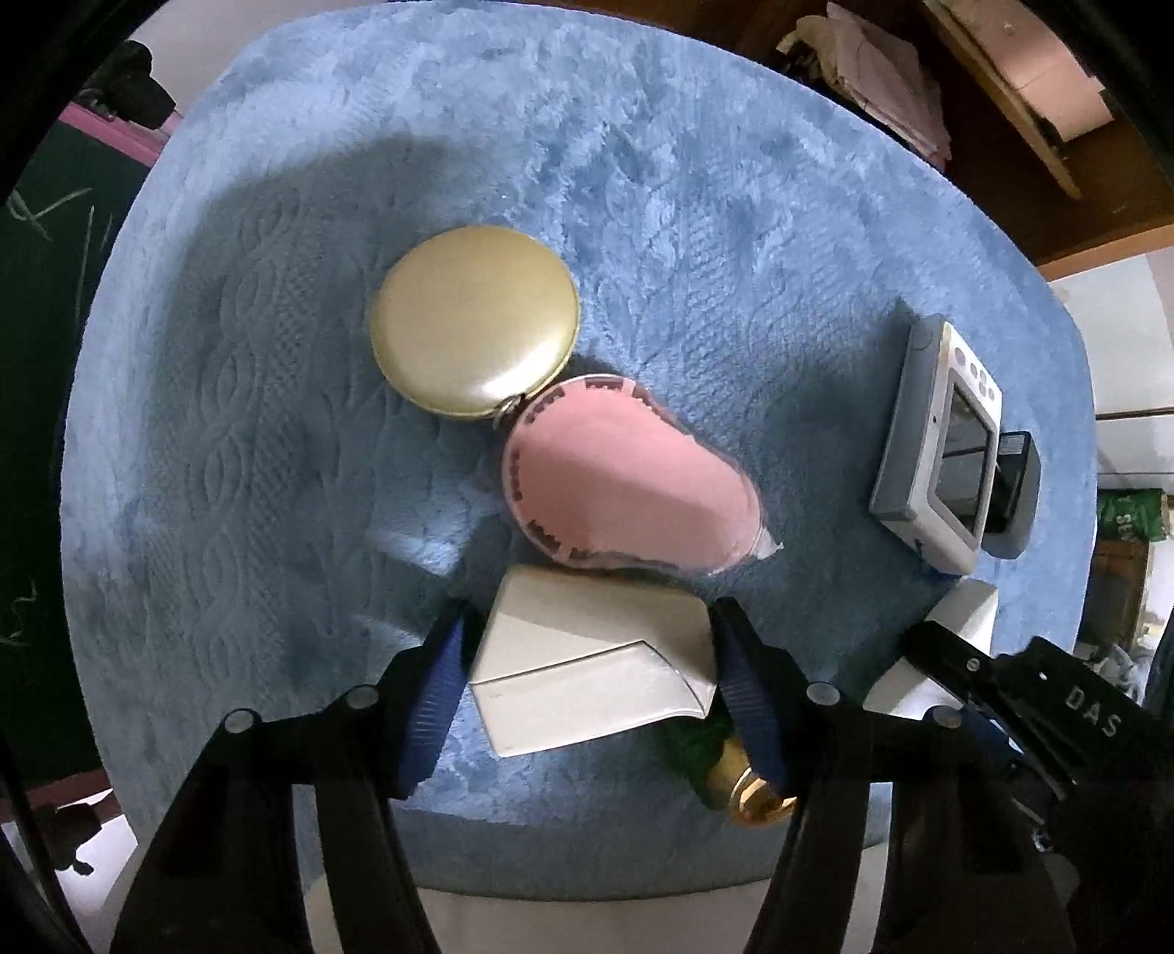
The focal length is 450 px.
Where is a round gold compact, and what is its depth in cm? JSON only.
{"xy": [474, 320], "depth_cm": 10.0}
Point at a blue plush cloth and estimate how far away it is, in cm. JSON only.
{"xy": [698, 257], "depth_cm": 12.6}
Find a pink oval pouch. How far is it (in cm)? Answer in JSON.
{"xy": [632, 478], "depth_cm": 10.8}
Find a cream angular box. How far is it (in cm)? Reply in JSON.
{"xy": [588, 661], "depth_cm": 9.7}
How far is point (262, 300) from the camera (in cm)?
10.3
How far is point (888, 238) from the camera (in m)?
0.143
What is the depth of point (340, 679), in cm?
10.8
